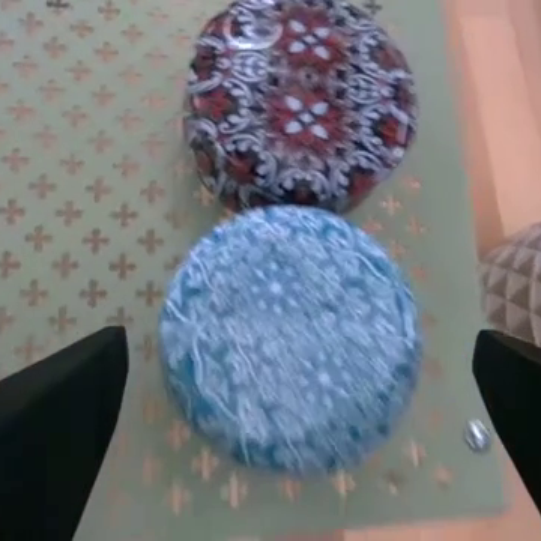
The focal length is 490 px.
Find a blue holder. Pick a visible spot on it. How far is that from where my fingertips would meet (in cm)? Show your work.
Where the fingertips would meet: pixel (309, 354), depth ≈ 10.9 cm
Blue holder: pixel (290, 334), depth ≈ 11.0 cm
Forward = object depth − fingertip depth = 11.0 − 10.9 = 0.1 cm
Right of the fingertips ≈ -0.4 cm
Down from the fingertips ≈ -0.4 cm
Straight-line distance = √(forward² + right² + down²) = √(0.1² + (-0.4)² + (-0.4)²) = 0.6 cm
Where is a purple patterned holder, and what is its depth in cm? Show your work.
Location: (299, 102)
Edge pixels: (185, 106), (417, 106)
Span in pixels = 417 − 185 = 232 px
True span ≈ 6.3 cm
Depth = focal length × true span ÷ span in pixels = 490 × 6.3 ÷ 232 = 13.3 cm
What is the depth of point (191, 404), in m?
0.10
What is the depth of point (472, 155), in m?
0.35
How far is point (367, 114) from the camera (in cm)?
12.8
